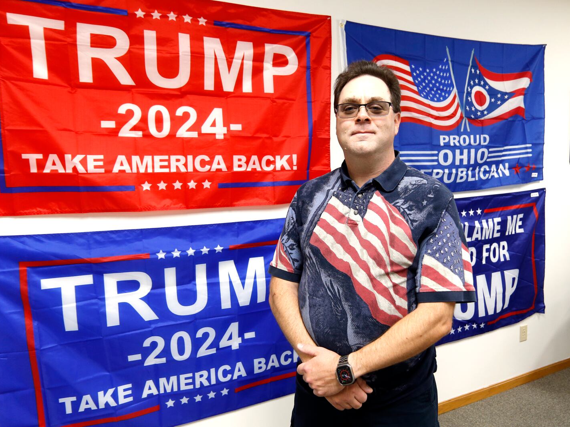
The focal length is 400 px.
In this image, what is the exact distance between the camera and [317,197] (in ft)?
3.92

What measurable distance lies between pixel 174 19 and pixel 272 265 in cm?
99

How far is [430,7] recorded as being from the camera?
2007 mm

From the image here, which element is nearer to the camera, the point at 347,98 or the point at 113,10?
the point at 347,98

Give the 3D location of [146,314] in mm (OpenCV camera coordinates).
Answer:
(-538, 394, 1568)

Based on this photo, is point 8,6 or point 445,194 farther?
point 8,6

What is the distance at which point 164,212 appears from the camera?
62.6 inches

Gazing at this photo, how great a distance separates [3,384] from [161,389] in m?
0.53

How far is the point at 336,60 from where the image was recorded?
5.97ft

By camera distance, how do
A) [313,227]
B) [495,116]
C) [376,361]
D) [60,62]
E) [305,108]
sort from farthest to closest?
1. [495,116]
2. [305,108]
3. [60,62]
4. [313,227]
5. [376,361]

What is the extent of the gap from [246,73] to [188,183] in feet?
1.65

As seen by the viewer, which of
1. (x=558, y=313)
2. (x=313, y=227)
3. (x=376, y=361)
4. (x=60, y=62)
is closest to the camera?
(x=376, y=361)

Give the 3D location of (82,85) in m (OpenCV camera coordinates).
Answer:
(-0.70, -0.44, 1.40)

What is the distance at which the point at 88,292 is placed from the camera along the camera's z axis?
1479 mm

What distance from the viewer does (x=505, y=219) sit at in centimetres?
229

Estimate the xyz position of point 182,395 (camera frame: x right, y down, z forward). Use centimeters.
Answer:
(-42, 75, 164)

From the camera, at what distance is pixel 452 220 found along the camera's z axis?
3.33 feet

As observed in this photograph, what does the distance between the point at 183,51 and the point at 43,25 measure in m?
0.45

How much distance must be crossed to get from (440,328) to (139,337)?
3.71 ft

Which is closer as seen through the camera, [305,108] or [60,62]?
[60,62]

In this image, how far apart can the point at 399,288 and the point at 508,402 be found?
1.91m

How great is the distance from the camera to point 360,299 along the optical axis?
3.43 ft

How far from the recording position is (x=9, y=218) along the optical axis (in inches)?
54.3
